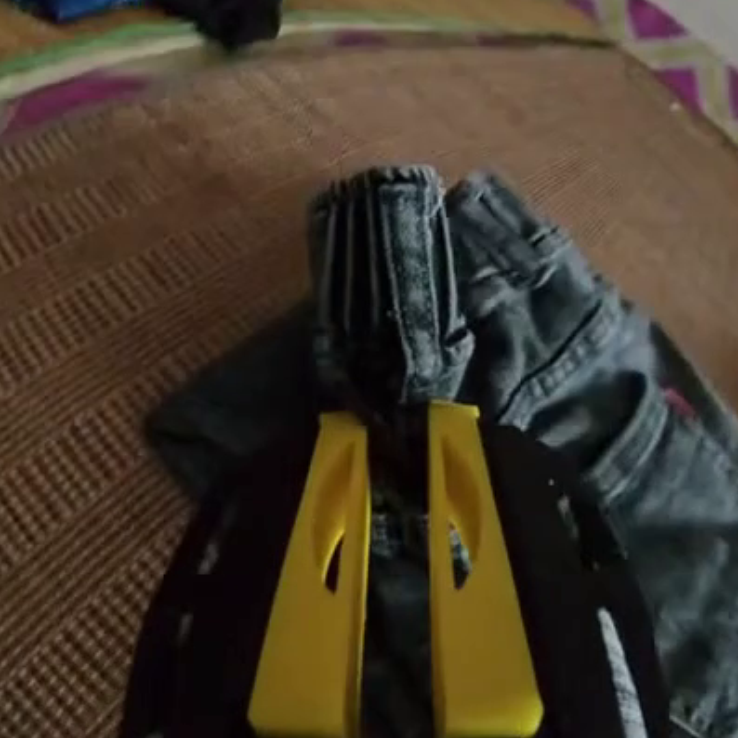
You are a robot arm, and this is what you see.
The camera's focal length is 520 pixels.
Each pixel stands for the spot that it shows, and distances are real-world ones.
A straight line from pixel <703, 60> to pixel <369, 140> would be 1913 millimetres long.
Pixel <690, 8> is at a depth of 1552 millimetres.
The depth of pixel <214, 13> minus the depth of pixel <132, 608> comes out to 301 millimetres.
